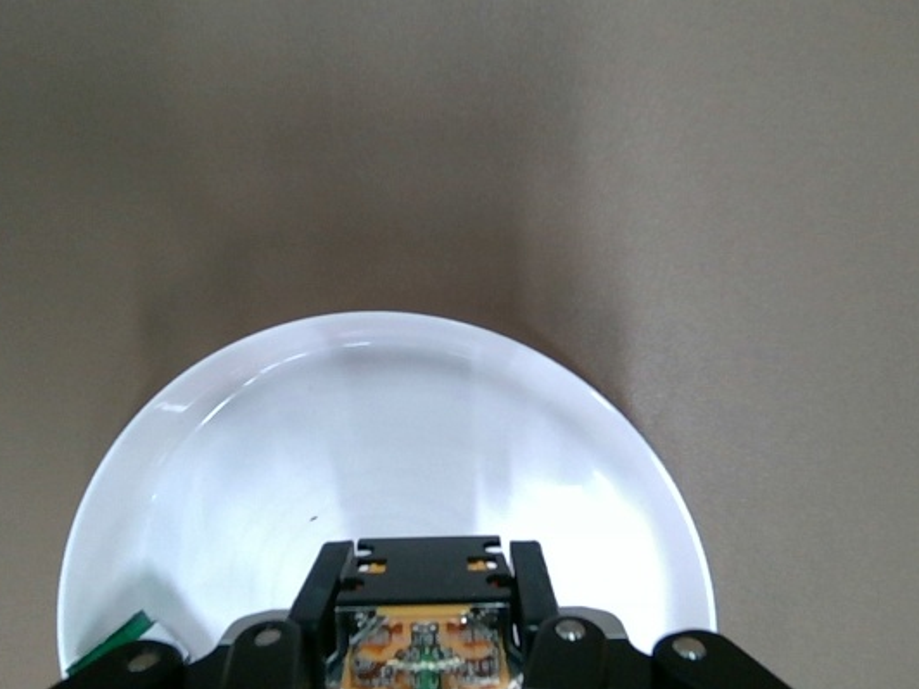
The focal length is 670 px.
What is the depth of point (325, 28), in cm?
19.2
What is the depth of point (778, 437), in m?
0.195
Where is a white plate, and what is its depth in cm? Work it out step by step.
Pixel: (351, 425)
Endpoints: (86, 494), (667, 475)
Apparent span = sqrt((667 - 86)^2 + (494 - 475)^2) = 581 px
Physical span ≈ 16.3 cm
Depth = focal length * physical span / apparent span = 670 * 16.3 / 581 = 18.8 cm
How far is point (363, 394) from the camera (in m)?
0.193
